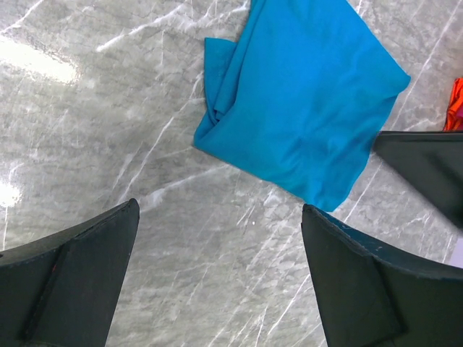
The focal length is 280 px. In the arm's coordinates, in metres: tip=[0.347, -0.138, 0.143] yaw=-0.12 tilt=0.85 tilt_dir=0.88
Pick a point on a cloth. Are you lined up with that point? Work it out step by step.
Cloth: at (301, 94)
Where the gripper would land if lowered vertically: (150, 170)
Error right in the image ≈ 0.156 m
Error up in the image ≈ 0.073 m
Image right, in the arm's axes = (cos(yaw), sin(yaw)) = (cos(-0.12), sin(-0.12)) = (0.993, -0.120)
Image up, in the arm's axes = (-sin(yaw), cos(yaw)) = (0.120, 0.993)
Move = error right × image right + error up × image up = 0.156 × (0.993, -0.120) + 0.073 × (0.120, 0.993) = (0.164, 0.054) m
Goal = tip + move = (0.347, -0.138) + (0.164, 0.054) = (0.511, -0.084) m
Distance to move = √(0.164² + 0.054²) = 0.173 m
Lined up (within 0.02 m)? 0.173 ≥ 0.02, so no
